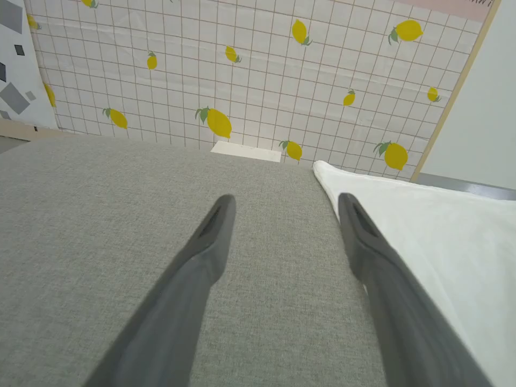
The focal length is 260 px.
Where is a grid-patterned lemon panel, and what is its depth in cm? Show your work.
Pixel: (257, 80)
Endpoints: (52, 90), (457, 90)
Span in pixels = 457 - 52 = 405 px
Real span ≈ 126.9 cm
Distance from the camera = focal length · real span / span in pixels = 260 · 126.9 / 405 = 81.5 cm
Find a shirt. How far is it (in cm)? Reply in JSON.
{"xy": [499, 258], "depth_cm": 25.7}
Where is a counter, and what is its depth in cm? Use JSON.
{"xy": [69, 242], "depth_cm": 20.6}
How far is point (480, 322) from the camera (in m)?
0.191
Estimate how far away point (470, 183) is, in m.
1.089
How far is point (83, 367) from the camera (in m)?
0.139
